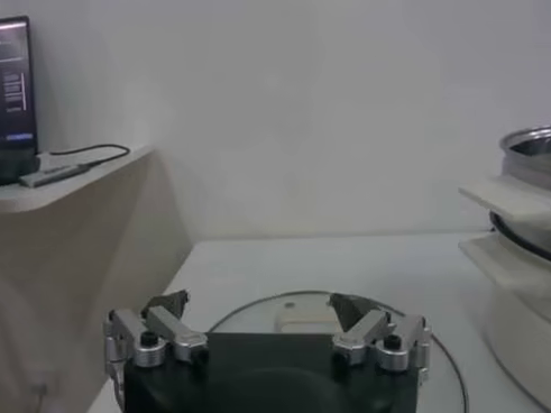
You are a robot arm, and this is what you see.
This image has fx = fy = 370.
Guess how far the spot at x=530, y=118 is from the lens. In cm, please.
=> about 63.6 cm
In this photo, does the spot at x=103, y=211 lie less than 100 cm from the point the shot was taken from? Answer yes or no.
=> yes
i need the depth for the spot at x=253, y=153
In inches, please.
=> about 27.2 in
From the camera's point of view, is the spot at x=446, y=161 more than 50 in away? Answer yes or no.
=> no
